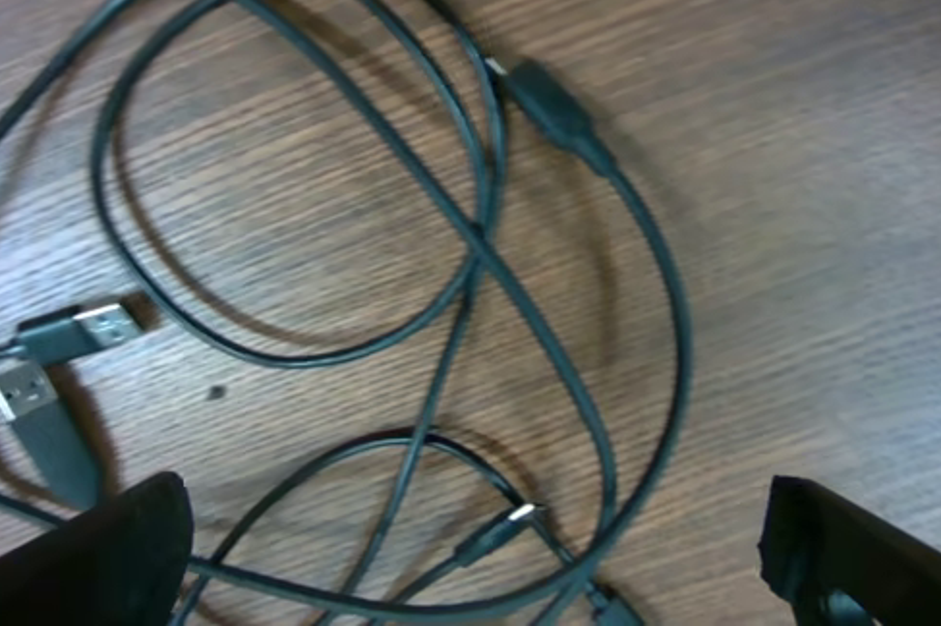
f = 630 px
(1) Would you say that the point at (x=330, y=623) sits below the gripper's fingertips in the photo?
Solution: Yes.
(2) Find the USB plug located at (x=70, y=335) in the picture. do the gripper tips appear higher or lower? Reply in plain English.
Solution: The gripper tips are lower in the picture.
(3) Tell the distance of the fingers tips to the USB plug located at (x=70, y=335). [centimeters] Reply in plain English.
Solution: The distance from the fingertips to the USB plug located at (x=70, y=335) is 13.5 centimeters.
